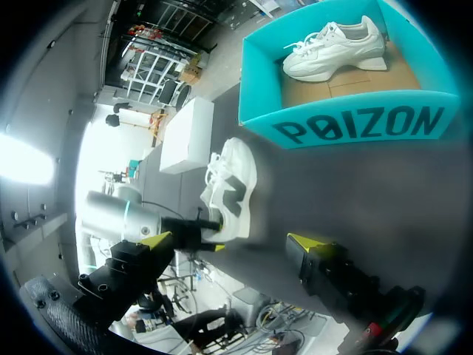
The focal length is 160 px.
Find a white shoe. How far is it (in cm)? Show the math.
Position in the image: (230, 175)
Edges: (220, 242), (236, 138)
Apparent span = sqrt((236 - 220)**2 + (242 - 138)**2) = 105 px
Actual span ~ 28.5 cm
Distance from the camera = focal length * actual span / apparent span = 160 * 28.5 / 105 = 43.4 cm
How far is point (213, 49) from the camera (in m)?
2.621
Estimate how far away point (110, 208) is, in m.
0.241
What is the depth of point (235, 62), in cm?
191.0
